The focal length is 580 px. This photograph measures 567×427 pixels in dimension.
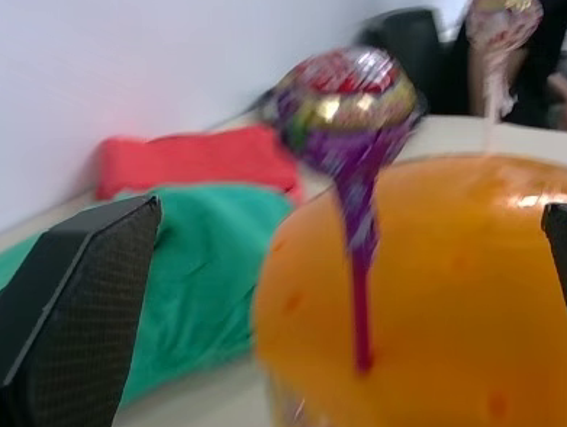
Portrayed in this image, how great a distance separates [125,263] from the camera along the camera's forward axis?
0.085 m

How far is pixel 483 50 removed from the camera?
21.8 centimetres

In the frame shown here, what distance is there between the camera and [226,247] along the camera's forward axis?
41.1 centimetres

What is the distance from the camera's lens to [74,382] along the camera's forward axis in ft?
0.229

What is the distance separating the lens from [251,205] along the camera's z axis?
0.427 m

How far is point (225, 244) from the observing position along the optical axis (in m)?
0.412

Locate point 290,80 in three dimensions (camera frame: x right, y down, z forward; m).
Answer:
(0.002, -0.028, 0.119)

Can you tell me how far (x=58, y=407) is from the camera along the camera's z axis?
0.218 feet

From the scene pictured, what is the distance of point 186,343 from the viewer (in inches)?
14.57

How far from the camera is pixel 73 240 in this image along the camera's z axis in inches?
3.00

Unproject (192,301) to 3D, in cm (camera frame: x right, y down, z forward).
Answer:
(-6.1, 5.8, 38.9)
